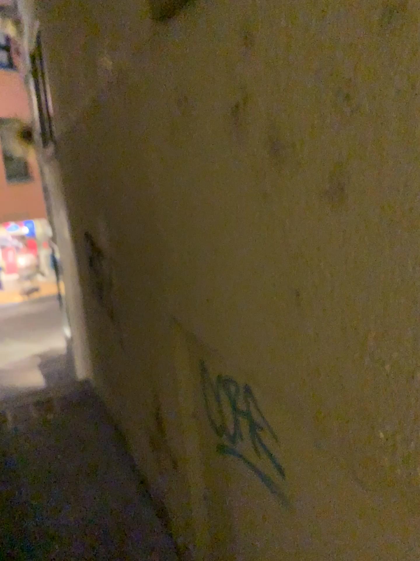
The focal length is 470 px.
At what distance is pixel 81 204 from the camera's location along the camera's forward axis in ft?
14.0

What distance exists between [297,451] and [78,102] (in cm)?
289

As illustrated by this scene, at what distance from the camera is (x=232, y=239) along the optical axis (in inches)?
56.9

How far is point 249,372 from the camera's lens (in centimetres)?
152

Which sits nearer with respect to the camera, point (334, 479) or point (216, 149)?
point (334, 479)

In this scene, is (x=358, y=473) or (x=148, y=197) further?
(x=148, y=197)

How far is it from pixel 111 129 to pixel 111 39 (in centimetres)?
45

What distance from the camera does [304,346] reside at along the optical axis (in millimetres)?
1161

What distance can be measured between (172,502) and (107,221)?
181cm

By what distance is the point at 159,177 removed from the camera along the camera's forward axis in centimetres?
197

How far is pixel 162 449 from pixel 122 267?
45.6 inches

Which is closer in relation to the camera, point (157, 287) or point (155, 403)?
point (157, 287)

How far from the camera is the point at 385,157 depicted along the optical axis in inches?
32.2

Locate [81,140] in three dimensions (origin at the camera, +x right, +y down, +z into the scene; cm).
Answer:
(-98, -102, 361)

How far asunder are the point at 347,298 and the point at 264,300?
1.18 feet

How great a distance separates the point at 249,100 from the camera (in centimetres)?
120

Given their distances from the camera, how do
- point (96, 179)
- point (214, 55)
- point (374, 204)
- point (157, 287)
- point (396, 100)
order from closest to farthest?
point (396, 100) → point (374, 204) → point (214, 55) → point (157, 287) → point (96, 179)

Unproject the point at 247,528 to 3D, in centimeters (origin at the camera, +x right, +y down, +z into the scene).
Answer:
(16, 105, 196)

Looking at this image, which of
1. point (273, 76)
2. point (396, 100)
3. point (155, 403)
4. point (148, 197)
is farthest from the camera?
point (155, 403)

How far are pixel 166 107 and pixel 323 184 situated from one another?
98 cm

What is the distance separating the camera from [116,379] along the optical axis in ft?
13.4

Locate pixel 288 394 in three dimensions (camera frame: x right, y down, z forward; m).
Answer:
(0.22, 0.33, 1.31)

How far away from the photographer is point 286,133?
42.2 inches
